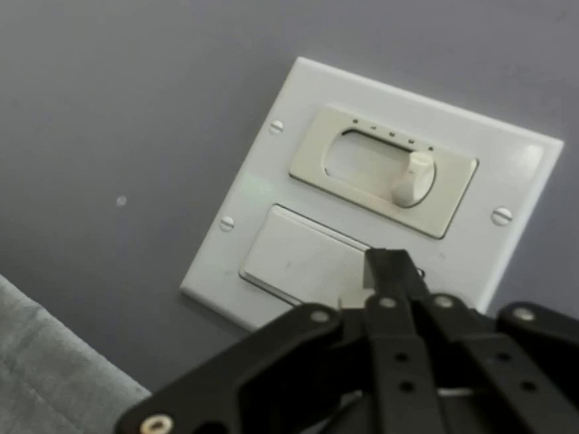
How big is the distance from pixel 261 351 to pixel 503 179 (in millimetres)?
114

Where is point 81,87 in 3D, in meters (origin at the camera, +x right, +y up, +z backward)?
(-0.106, 0.066, -0.252)

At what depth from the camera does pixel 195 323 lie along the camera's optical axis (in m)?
0.204

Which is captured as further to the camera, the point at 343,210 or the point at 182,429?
the point at 343,210

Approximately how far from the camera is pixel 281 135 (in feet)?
0.669

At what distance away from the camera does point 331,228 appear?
187 millimetres

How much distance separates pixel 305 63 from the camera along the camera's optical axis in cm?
21.0

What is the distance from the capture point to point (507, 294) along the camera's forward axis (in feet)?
0.550

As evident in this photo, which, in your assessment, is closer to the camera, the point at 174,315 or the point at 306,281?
the point at 306,281

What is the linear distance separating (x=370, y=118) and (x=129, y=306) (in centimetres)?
13.2

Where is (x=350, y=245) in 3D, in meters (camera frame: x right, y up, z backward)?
(0.023, -0.011, -0.183)

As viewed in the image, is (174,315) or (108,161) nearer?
(174,315)

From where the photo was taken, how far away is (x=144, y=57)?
244mm

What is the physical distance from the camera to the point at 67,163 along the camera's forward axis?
243 millimetres

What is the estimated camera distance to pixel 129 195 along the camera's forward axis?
0.228m

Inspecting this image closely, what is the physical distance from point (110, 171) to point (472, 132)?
0.163 m

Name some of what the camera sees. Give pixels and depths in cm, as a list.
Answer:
- light switch [303, 255]: 18.8 cm
- dark grey-purple wall [71, 117]: 24.9 cm

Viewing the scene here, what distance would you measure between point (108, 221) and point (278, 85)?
0.101m
